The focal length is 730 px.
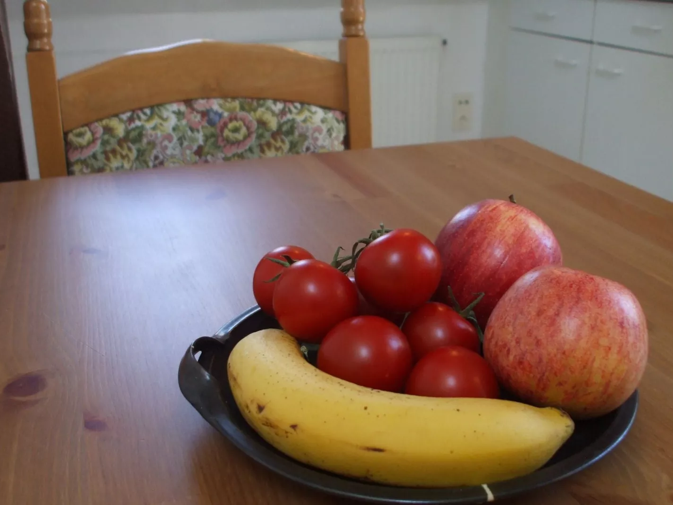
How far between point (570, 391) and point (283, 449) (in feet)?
0.63

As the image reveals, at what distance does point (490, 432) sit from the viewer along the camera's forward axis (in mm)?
441

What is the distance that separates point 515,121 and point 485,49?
33 cm

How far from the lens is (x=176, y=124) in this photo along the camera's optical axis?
50.7 inches

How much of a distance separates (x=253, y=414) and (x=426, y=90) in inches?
104

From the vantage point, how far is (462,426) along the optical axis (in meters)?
0.44

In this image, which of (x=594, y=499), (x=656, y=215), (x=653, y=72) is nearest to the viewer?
(x=594, y=499)

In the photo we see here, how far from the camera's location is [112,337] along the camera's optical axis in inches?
27.0

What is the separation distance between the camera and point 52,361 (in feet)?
2.11

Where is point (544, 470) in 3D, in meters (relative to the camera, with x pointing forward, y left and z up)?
(0.44, -0.13, -0.13)

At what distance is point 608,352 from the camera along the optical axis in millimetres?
477

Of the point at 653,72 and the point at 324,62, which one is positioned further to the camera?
the point at 653,72

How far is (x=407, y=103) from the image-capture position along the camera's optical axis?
296cm

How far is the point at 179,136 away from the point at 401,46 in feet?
5.68

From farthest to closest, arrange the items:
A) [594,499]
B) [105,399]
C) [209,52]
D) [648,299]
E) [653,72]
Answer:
[653,72] > [209,52] > [648,299] > [105,399] > [594,499]

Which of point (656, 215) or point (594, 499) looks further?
point (656, 215)

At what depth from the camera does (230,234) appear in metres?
0.93

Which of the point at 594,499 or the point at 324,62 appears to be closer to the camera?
the point at 594,499

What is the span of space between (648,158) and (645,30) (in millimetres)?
410

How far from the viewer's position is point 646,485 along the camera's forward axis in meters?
0.48

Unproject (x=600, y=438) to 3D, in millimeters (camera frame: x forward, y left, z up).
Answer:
(482, -174, -122)

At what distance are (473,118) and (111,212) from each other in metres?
2.45

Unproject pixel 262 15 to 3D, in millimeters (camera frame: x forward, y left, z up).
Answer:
(2637, 269, 860)
